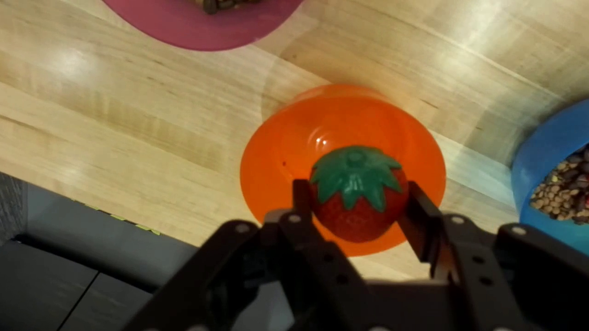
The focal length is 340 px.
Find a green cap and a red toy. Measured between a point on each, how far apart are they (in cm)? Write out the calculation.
Green cap: at (355, 170), depth ≈ 13.9 cm
Red toy: at (359, 199), depth ≈ 13.6 cm
Gap in the image plane ≈ 1.2 cm
Depth gap = 13.9 - 13.6 = 0.3 cm
Distance = √(gap in the image plane² + depth gap²) = √(1.2² + 0.3²) = 1.2 cm
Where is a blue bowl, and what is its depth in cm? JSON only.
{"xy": [525, 184], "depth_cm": 19.5}
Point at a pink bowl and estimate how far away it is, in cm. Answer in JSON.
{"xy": [239, 35], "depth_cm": 17.4}
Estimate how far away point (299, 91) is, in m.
0.23
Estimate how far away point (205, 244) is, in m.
0.11
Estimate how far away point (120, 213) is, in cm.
32.6
